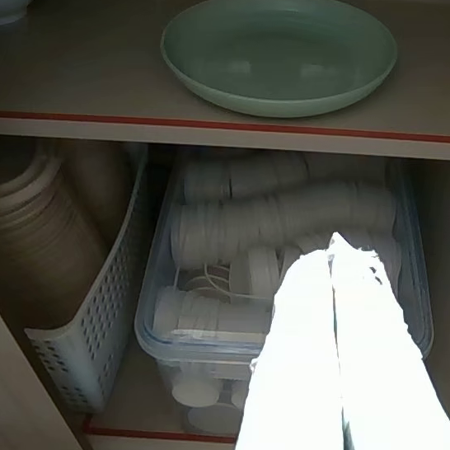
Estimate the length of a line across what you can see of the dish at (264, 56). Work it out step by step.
Actual size ≈ 19.7 cm
Edges: (162, 56), (397, 56)
Apparent size = 397 - 162 = 235 px
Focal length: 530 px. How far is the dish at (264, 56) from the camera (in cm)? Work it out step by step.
Depth = focal length · actual size / apparent size = 530 · 19.7 / 235 = 44.4 cm
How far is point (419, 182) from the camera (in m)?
0.65
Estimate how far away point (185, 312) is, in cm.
53.9
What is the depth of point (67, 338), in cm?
56.3
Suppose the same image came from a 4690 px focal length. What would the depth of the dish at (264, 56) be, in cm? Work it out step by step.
Depth = focal length · actual size / apparent size = 4690 · 19.7 / 235 = 393.2 cm
